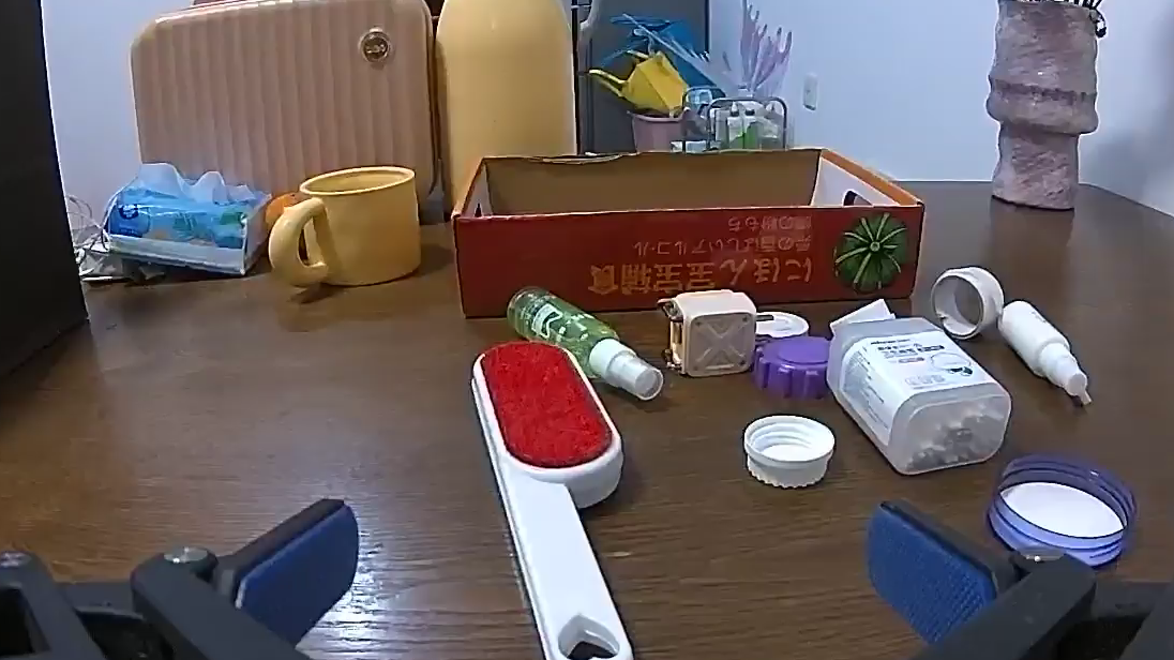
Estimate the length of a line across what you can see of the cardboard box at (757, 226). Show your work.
Physical size ≈ 32.1 cm
Edge pixels: (454, 238), (921, 221)
Size in pixels = √((921 − 454)² + (238 − 221)²) = 467 px
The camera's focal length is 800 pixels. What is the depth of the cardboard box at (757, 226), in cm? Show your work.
Depth = focal length × physical size / size in pixels = 800 × 32.1 / 467 = 55.0 cm
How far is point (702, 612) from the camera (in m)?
0.28
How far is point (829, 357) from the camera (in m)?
0.41
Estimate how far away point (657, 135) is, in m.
2.94
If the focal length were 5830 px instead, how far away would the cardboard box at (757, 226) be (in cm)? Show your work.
Depth = focal length × physical size / size in pixels = 5830 × 32.1 / 467 = 400.7 cm
